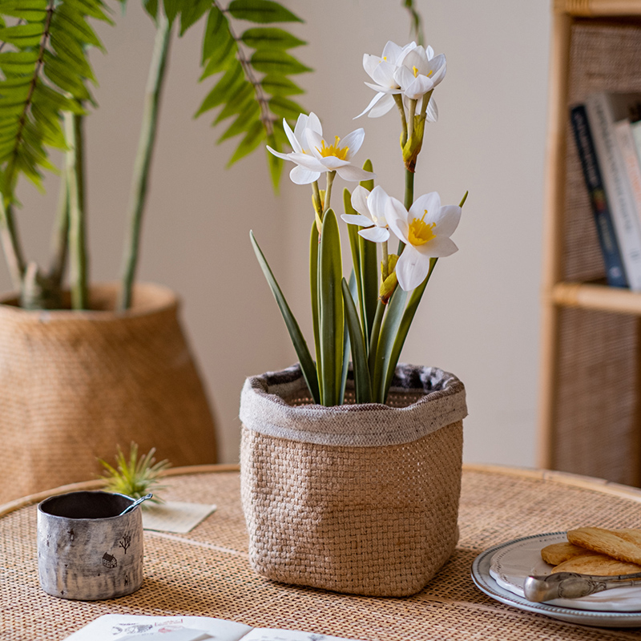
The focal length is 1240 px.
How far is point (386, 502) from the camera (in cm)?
85.2
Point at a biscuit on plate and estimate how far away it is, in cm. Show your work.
Pixel: (560, 552)
Edges: (541, 556), (585, 549)
Span in the image = √((585 − 541)² + (556 − 549)²) = 45 px
True span ≈ 3.1 cm
Distance = focal length × true span / span in the image = 1240 × 3.1 / 45 = 85.4 cm
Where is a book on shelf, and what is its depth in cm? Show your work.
Pixel: (598, 198)
Edges: (576, 106), (619, 286)
Span in the image = √((619 − 576)² + (286 − 106)²) = 185 px
True span ≈ 21.3 cm
Distance = focal length × true span / span in the image = 1240 × 21.3 / 185 = 142.8 cm
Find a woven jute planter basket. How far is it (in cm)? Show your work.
Pixel: (352, 481)
Edges: (242, 496), (460, 469)
Span in the image = √((460 − 242)² + (496 − 469)²) = 220 px
True span ≈ 15.2 cm
Distance = focal length × true span / span in the image = 1240 × 15.2 / 220 = 85.7 cm
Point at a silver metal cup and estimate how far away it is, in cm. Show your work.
Pixel: (89, 546)
Edges: (57, 496), (122, 595)
Span in the image = √((122 − 57)² + (595 − 496)²) = 118 px
True span ≈ 8.1 cm
Distance = focal length × true span / span in the image = 1240 × 8.1 / 118 = 85.1 cm
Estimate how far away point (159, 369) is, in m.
1.420
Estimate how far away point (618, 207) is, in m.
1.419
